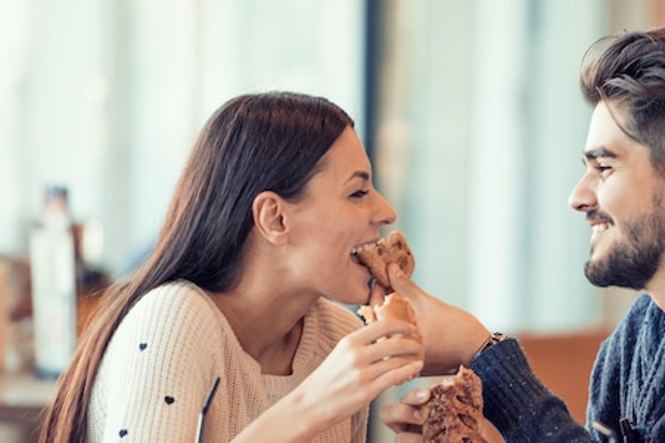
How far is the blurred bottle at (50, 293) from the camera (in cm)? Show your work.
Endpoints: (51, 186), (55, 376)
Actual span ≈ 33.7 cm
Span in pixels = √((55 − 51)² + (376 − 186)²) = 190 px
Focal length ≈ 2770 px
Distance from the camera = focal length × actual span / span in pixels = 2770 × 33.7 / 190 = 491.3 cm
